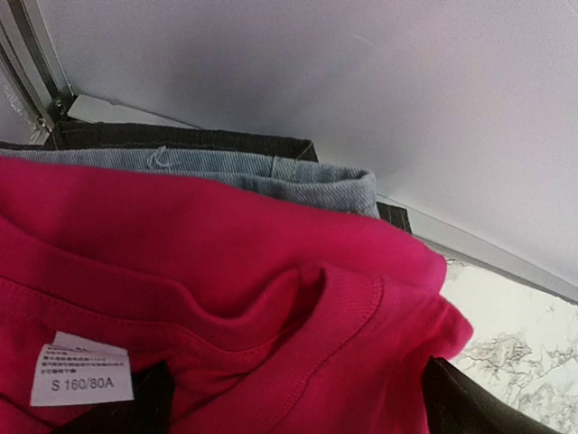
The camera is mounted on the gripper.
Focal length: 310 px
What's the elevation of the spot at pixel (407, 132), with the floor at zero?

It's 0.06 m up.

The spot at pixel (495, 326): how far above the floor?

Its height is 0.00 m.

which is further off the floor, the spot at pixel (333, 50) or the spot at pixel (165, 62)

It's the spot at pixel (333, 50).

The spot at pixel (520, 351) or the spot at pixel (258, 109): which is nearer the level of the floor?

The spot at pixel (520, 351) is lower.

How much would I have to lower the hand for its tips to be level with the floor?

I'd estimate 0.07 m.

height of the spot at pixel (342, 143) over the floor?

It's 0.03 m up.

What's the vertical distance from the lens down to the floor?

It's 0.17 m up.

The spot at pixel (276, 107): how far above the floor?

Its height is 0.04 m.

